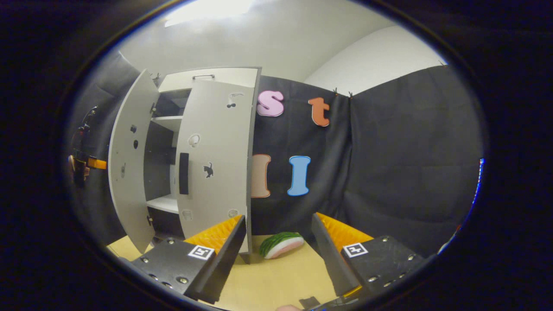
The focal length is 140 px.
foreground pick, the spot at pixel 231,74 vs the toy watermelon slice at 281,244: The spot at pixel 231,74
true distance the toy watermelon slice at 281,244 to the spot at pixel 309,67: 285.8cm
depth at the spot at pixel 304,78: 236.9cm
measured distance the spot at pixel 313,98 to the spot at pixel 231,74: 73.0cm
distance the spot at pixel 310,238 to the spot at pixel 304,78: 301.9cm
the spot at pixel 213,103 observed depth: 47.8cm
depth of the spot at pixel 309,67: 198.2cm
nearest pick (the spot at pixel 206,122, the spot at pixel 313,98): The spot at pixel 206,122
